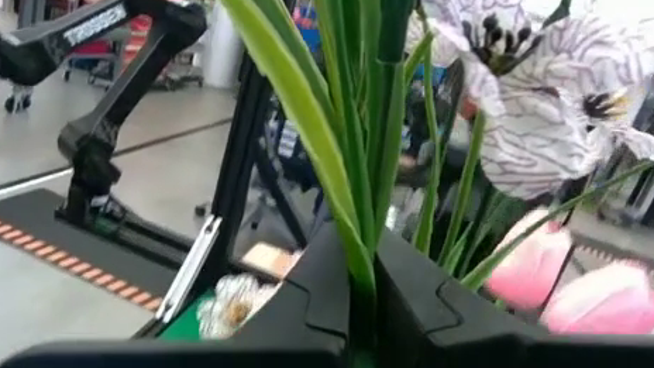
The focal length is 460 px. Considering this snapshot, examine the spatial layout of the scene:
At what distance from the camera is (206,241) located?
0.662 metres

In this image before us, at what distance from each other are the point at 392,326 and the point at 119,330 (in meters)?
1.877

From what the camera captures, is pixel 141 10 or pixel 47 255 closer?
pixel 141 10

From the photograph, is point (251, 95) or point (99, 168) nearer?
point (251, 95)

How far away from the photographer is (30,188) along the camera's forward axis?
247.0 cm

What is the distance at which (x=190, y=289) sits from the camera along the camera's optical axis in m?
0.652

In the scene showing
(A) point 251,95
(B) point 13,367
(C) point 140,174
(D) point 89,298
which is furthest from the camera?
(C) point 140,174

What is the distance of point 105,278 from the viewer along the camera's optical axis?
194.4 cm

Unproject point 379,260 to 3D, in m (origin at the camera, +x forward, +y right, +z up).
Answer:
(0.083, 0.009, -0.014)

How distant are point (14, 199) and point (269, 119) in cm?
231.5

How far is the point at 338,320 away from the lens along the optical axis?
6.3cm

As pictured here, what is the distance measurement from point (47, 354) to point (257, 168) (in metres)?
0.637

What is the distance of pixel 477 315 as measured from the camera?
0.065 metres

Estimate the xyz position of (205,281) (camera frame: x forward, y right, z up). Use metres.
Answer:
(0.685, -0.185, -0.147)

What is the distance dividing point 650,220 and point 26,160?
5711 millimetres

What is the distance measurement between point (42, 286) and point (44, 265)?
0.156 meters

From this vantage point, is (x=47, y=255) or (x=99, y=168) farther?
(x=47, y=255)

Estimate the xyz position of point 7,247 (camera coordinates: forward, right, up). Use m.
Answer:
(1.920, -1.405, -0.280)

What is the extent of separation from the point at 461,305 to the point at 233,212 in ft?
2.037

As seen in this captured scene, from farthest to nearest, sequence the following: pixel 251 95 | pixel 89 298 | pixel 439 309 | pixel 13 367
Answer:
pixel 89 298 → pixel 251 95 → pixel 439 309 → pixel 13 367

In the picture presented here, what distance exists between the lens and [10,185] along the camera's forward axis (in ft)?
7.928

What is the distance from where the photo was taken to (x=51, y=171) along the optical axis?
2.715 meters

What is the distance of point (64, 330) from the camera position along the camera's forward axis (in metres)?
1.594
